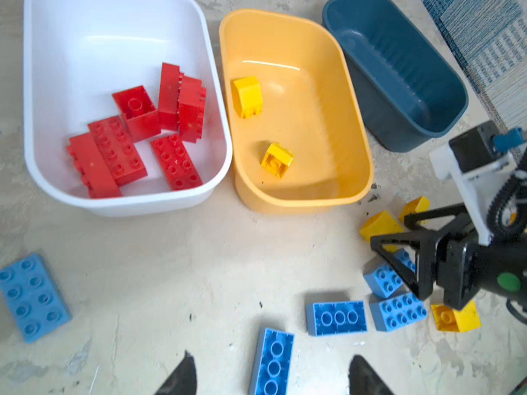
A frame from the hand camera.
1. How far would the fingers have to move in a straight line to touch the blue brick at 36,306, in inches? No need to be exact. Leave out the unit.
9
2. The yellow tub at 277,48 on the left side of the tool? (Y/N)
N
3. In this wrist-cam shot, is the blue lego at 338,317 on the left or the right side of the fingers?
right
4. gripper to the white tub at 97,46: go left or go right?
left
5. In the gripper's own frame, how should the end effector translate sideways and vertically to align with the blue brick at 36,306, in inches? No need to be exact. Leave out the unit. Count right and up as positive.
[-8, -3]
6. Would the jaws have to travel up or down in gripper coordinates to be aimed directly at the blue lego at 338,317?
down
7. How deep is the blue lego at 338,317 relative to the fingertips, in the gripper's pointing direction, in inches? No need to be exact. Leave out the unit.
6
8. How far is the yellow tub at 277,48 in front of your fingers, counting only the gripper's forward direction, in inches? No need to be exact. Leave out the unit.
14
